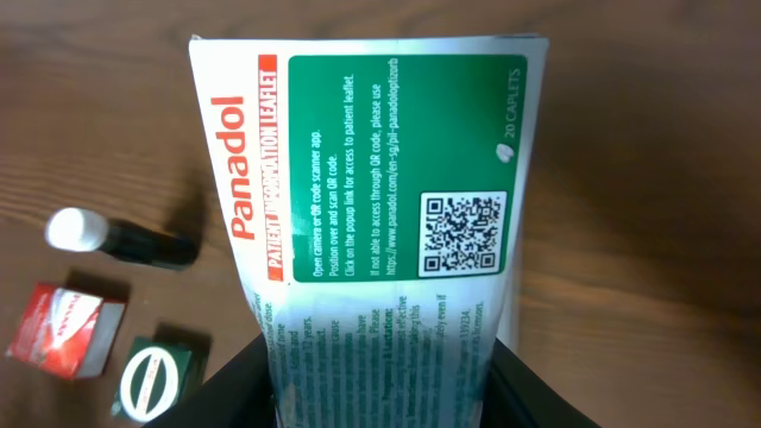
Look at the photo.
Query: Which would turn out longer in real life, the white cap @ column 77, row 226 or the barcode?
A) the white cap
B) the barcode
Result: A
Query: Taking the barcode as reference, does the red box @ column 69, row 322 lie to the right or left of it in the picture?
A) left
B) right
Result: A
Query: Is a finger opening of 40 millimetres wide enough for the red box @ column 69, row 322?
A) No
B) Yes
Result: A
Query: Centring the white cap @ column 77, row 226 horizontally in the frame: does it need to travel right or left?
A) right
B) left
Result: A
